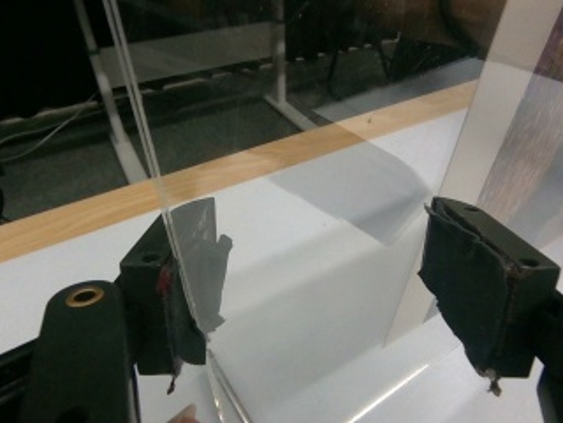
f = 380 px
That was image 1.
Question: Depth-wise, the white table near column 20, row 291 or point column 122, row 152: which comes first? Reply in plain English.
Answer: That's the white table near column 20, row 291.

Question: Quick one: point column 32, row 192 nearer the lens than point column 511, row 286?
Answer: No

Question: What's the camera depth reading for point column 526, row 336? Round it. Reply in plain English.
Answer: Looks like 7 centimeters.

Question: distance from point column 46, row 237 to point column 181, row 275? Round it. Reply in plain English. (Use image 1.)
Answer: Approximately 29 centimeters.

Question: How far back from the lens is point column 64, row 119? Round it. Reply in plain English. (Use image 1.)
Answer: I'd estimate 182 centimeters.

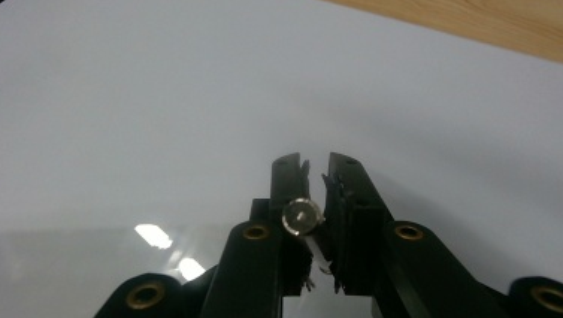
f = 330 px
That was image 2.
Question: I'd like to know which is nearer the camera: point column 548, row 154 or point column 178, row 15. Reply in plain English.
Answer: Going with point column 548, row 154.

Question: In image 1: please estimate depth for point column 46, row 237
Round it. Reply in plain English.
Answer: Approximately 31 centimeters.

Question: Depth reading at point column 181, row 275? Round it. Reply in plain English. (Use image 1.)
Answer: Approximately 8 centimeters.

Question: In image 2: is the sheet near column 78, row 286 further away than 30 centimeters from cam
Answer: No

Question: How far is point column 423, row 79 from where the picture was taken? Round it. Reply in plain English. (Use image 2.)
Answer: 18 centimeters.

